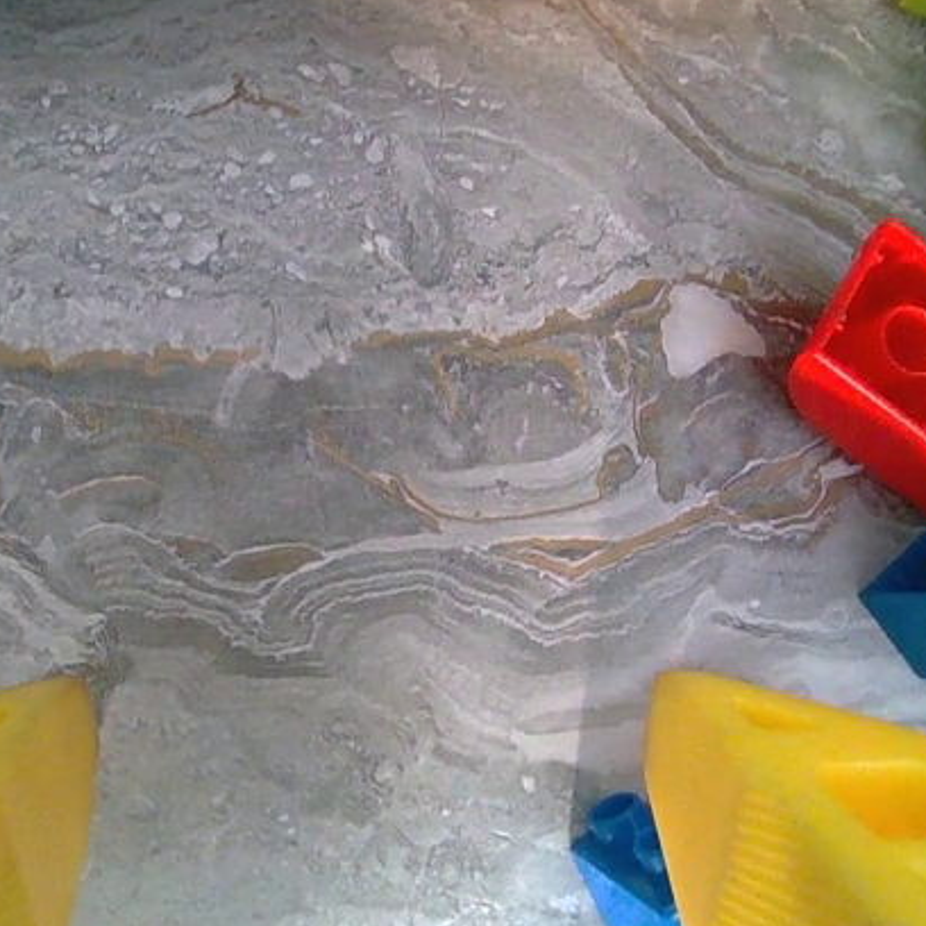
Compared with the fingertips, the red two-stud block sits off to the side by 9.6cm right.
Along the gripper's pointing direction, the red two-stud block lies ahead of the fingertips by 7.1cm.
Along where the gripper points, the separation between its tips and the small blue brick at pixel x=618, y=854 is 2.4cm.
In the wrist camera view, aligning the jaws with the small blue brick at pixel x=618, y=854 takes a move of 3.9cm right and 5.2cm down.
